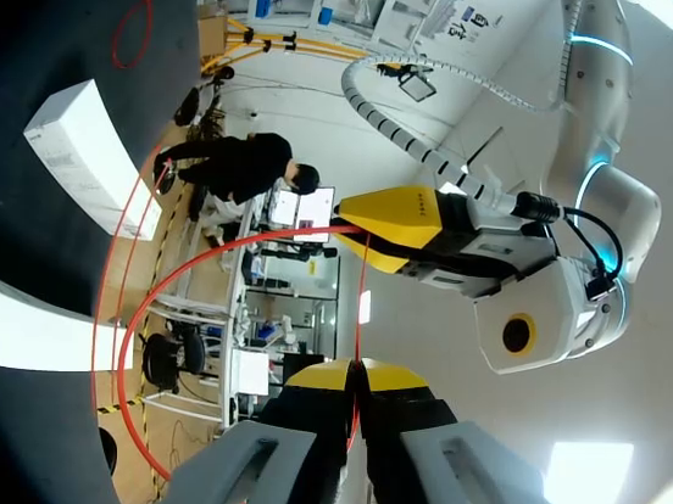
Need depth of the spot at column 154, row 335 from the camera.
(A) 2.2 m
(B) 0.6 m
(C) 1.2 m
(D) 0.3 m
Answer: C
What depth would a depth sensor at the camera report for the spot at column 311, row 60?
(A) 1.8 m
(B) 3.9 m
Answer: A
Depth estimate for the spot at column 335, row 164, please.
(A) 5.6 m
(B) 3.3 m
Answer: B
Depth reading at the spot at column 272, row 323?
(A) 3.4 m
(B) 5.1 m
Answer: A
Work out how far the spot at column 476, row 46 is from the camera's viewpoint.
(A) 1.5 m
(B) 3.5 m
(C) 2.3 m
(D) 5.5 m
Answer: A
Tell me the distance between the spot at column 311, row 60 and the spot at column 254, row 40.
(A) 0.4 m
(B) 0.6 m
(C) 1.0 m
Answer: B
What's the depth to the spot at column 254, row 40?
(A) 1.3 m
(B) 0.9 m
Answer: A
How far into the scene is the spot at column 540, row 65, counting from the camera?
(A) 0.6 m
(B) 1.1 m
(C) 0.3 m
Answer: B
